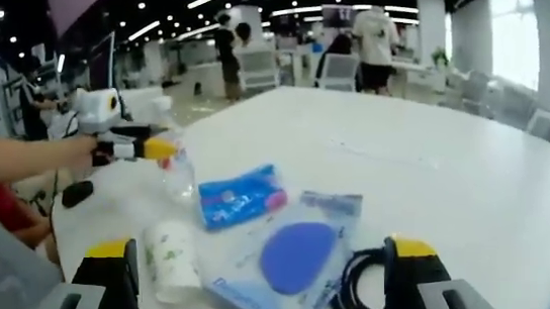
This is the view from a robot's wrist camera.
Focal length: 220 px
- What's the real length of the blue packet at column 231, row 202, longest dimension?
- It comes to about 12.7 cm.
